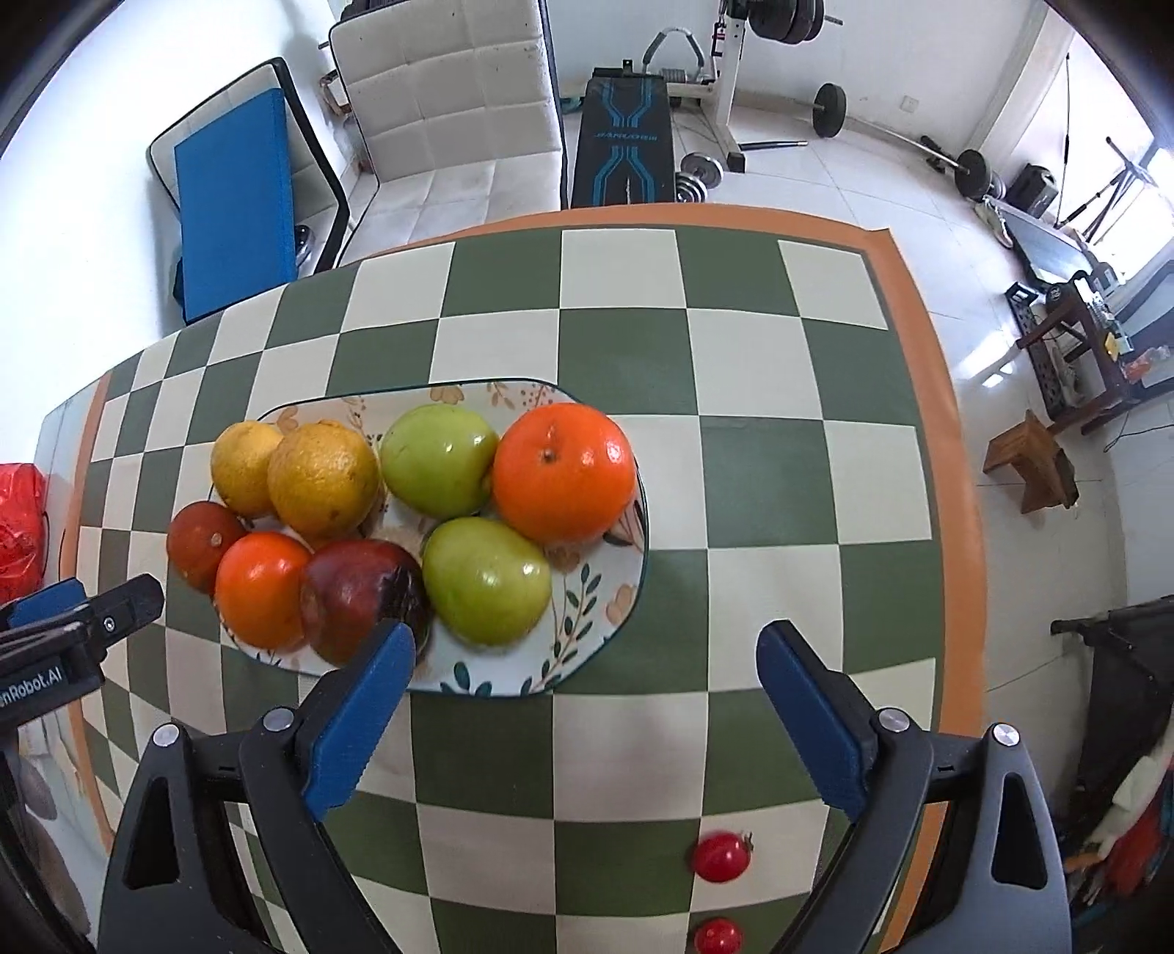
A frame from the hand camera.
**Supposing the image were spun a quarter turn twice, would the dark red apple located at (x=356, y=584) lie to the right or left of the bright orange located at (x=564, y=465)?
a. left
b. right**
b.

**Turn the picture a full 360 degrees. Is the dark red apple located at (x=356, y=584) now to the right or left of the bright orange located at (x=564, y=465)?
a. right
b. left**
b.

